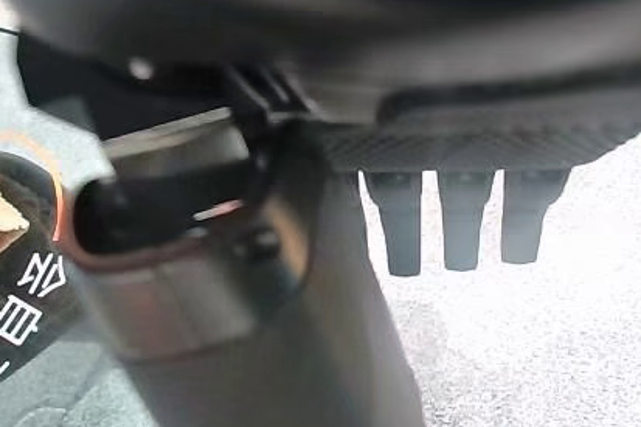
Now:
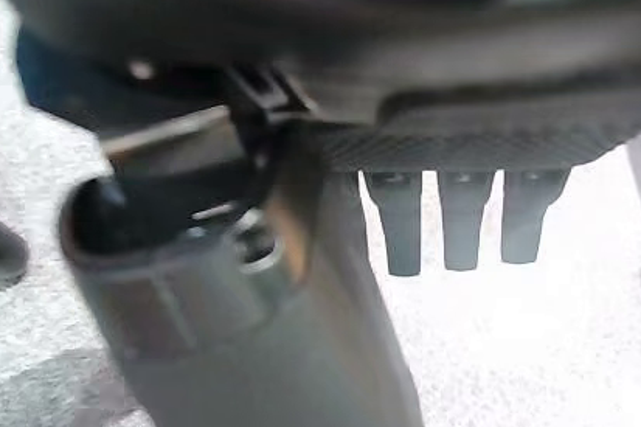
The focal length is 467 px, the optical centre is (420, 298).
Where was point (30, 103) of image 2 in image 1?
on the gripper
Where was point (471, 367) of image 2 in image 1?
[563, 332]
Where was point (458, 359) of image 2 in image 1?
[551, 328]
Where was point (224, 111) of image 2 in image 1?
on the gripper
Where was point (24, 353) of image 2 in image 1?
hidden
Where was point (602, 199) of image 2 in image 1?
out of view
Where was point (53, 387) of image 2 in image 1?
hidden
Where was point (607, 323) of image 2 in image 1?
out of view
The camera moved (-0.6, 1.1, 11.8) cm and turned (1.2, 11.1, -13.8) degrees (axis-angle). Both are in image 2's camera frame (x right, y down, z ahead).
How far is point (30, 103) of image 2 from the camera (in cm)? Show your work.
In image 1: it moves with the camera, so can't triangulate
Depth by eye ≈ 5.7 cm
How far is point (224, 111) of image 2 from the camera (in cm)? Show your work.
In image 1: it moves with the camera, so can't triangulate
Depth by eye ≈ 5.5 cm
